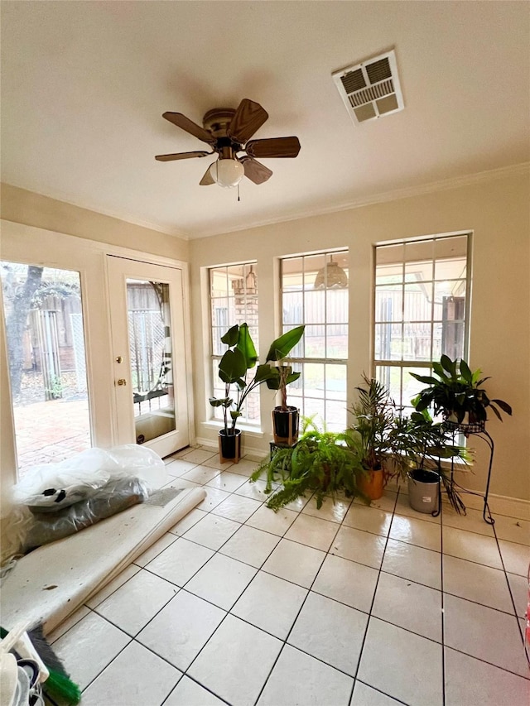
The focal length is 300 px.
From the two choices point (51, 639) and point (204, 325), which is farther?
point (204, 325)

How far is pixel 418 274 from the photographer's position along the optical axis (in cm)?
262

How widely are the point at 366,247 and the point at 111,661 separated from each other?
123 inches

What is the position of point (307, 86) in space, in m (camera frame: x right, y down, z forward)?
(0.20, -1.23, 1.36)

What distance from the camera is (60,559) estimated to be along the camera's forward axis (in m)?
1.79

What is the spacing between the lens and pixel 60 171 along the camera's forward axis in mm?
2039

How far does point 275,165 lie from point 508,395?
95.8 inches

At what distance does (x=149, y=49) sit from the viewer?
45.8 inches

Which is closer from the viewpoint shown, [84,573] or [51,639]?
[51,639]

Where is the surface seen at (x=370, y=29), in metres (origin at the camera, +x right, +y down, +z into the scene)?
(0.40, -1.22, 1.11)

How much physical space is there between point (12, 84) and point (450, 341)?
3.18 metres

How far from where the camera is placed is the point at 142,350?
312cm

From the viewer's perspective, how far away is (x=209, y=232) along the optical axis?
11.2ft

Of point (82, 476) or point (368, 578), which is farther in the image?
point (82, 476)

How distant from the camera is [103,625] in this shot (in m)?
1.45

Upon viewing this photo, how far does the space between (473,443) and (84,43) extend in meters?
3.31

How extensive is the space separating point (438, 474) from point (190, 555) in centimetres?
192

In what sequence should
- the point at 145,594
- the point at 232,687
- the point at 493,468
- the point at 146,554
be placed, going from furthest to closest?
the point at 493,468
the point at 146,554
the point at 145,594
the point at 232,687

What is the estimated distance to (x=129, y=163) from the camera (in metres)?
1.97

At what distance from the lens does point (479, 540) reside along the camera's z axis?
1981mm

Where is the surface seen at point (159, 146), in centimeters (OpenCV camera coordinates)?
(-64, -126, 180)

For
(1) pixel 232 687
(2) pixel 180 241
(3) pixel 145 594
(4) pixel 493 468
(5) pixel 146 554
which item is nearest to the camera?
(1) pixel 232 687

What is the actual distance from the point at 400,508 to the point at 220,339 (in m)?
2.40
